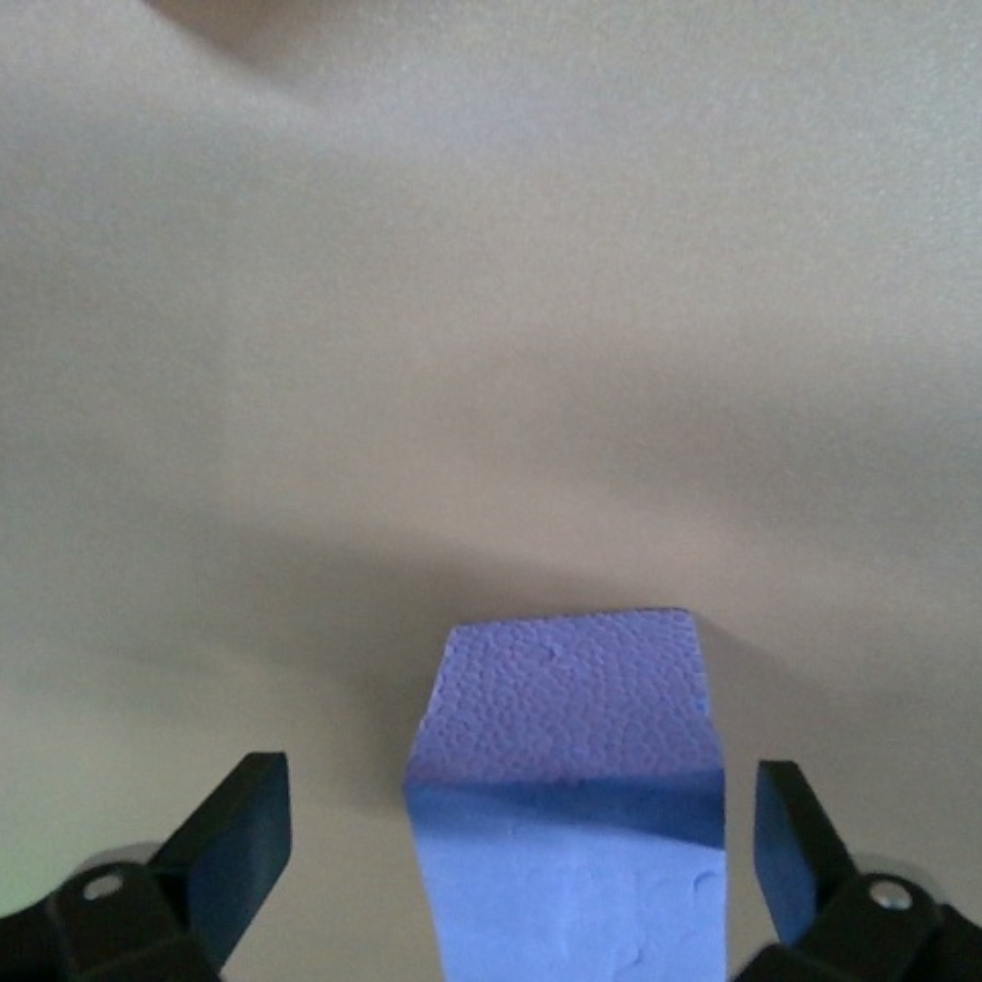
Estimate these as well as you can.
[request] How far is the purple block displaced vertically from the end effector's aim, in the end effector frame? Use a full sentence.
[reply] Measured in the wrist cam image, the purple block's vertical distance from the end effector's aim line is 1.2 cm up.
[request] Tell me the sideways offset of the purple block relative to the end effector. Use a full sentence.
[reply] With respect to the gripper tips, the lateral displacement of the purple block is 0.9 cm to the right.
